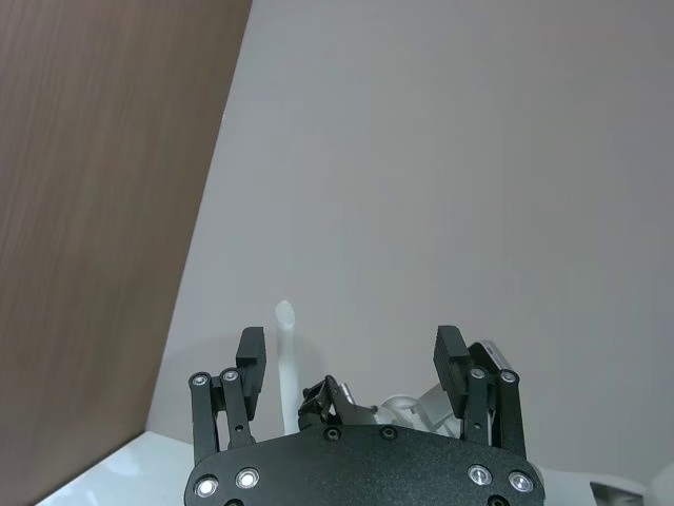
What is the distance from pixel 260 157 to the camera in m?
0.787

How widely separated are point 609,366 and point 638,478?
0.195 m

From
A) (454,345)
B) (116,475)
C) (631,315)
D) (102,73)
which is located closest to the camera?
(454,345)

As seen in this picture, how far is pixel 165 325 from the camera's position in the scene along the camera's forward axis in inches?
30.87

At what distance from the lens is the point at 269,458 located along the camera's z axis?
12.8cm

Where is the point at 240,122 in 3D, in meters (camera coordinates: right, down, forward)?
(-0.183, -0.254, 0.792)

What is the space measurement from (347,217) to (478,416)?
63.5 cm

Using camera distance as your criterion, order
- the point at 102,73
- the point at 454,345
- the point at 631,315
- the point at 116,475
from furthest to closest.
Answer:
the point at 631,315, the point at 116,475, the point at 102,73, the point at 454,345

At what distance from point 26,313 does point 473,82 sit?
760 millimetres

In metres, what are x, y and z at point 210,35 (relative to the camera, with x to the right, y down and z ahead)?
(-0.208, -0.363, 0.679)

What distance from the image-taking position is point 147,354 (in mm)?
745

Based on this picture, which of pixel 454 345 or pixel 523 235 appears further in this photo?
pixel 523 235

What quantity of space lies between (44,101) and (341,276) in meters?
0.506

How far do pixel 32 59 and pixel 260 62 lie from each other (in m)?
0.465

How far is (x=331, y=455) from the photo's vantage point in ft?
0.423

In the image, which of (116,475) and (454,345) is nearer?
(454,345)

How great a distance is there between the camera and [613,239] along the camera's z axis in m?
0.715

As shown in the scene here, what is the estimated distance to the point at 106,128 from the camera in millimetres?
506

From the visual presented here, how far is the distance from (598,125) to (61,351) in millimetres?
906

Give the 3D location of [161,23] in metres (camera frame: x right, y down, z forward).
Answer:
(-0.236, -0.314, 0.557)

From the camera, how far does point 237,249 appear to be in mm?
789

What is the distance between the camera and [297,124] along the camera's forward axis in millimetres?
781
